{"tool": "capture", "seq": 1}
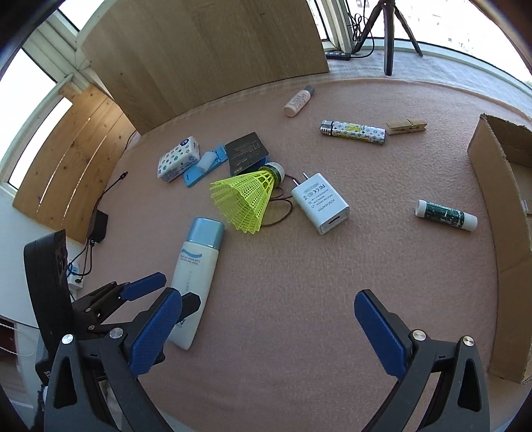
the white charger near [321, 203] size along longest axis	5.0 centimetres
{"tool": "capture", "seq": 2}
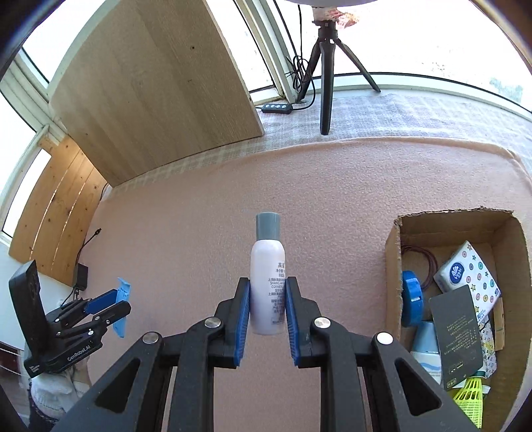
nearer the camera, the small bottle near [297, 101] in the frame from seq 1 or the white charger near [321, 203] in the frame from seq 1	The white charger
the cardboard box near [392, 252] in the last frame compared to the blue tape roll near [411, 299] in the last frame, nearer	The blue tape roll
